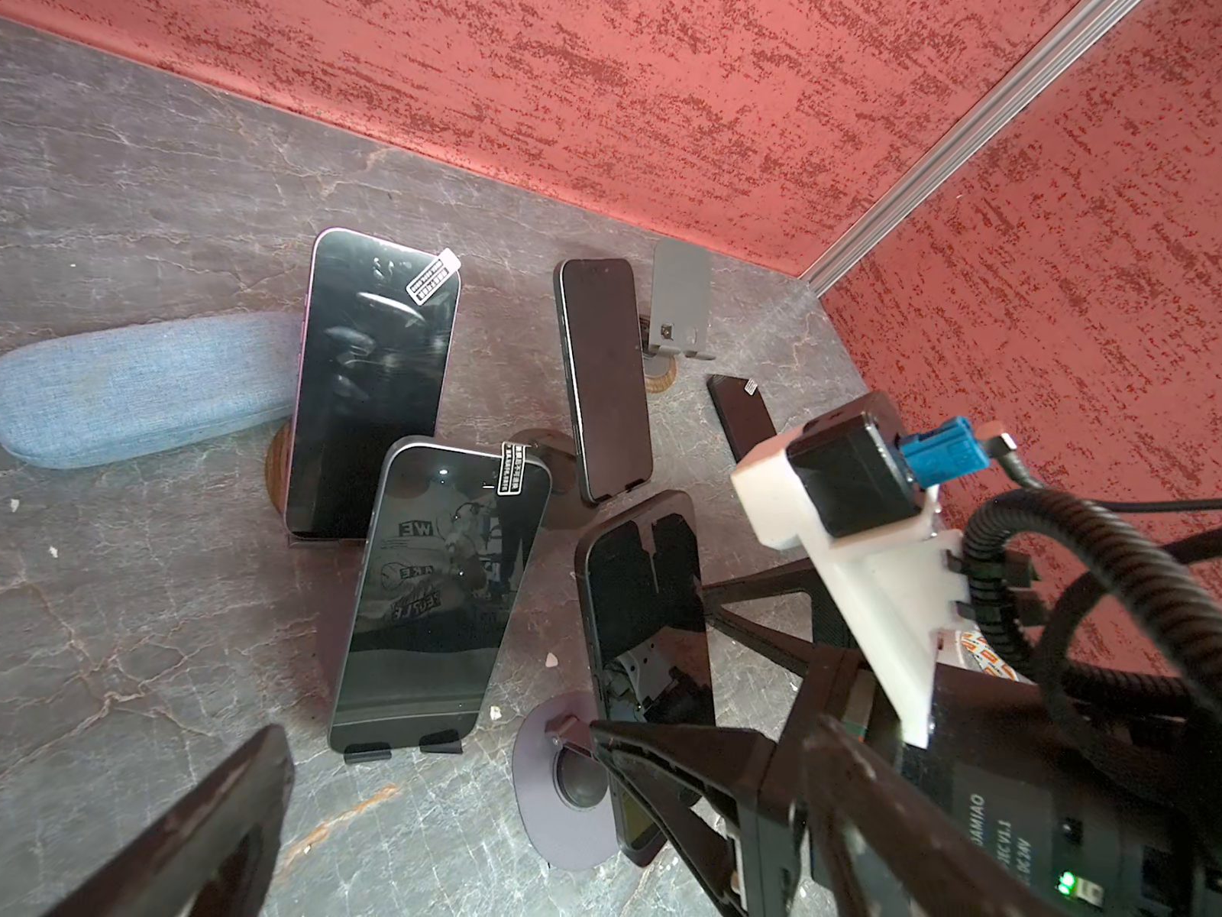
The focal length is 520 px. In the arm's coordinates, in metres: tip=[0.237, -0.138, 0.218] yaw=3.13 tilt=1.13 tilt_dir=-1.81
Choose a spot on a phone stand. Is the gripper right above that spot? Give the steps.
Phone stand: at (560, 781)
Spot straight below the gripper: (350, 810)
Gap right in the picture ≈ 0.113 m
Gap up in the picture ≈ 0.014 m
Picture right, in the arm's axes = (cos(yaw), sin(yaw)) = (cos(3.13), sin(3.13)) = (-1.000, 0.012)
Picture up, in the arm's axes = (-sin(yaw), cos(yaw)) = (-0.012, -1.000)
Move = gap right * picture right + gap up * picture up = 0.113 * (-1.000, 0.012) + 0.014 * (-0.012, -1.000) = (-0.113, -0.013) m
Goal = tip + move = (0.237, -0.138) + (-0.113, -0.013) = (0.124, -0.151) m
Length of the move = sqrt((-0.113)^2 + (-0.013)^2) = 0.114 m
Lined up (within 0.02 m)? 0.114 >= 0.02, so no
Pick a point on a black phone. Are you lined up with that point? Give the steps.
Black phone: at (454, 533)
Spot straight below the gripper: (350, 810)
Gap right in the picture ≈ 0.005 m
Gap up in the picture ≈ 0.087 m
Picture right, in the arm's axes = (cos(yaw), sin(yaw)) = (cos(3.13), sin(3.13)) = (-1.000, 0.012)
Picture up, in the arm's axes = (-sin(yaw), cos(yaw)) = (-0.012, -1.000)
Move = gap right * picture right + gap up * picture up = 0.005 * (-1.000, 0.012) + 0.087 * (-0.012, -1.000) = (-0.006, -0.087) m
Goal = tip + move = (0.237, -0.138) + (-0.006, -0.087) = (0.231, -0.225) m
Length of the move = sqrt((-0.006)^2 + (-0.087)^2) = 0.087 m
Lined up (within 0.02 m)? 0.087 >= 0.02, so no
